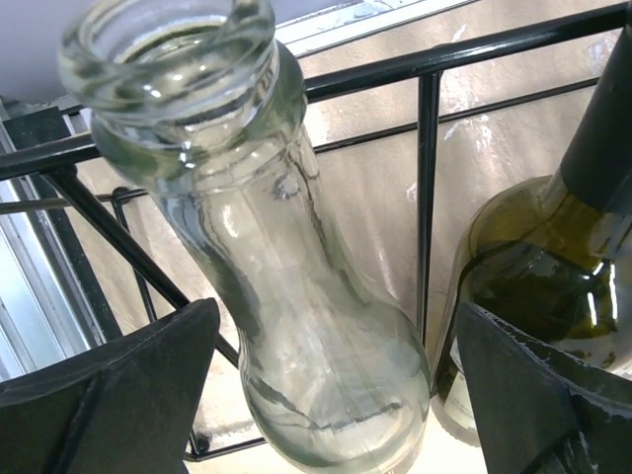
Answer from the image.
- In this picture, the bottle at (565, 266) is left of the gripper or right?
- Right, judging by the image.
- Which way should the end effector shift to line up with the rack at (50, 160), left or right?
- It's left for the rack.
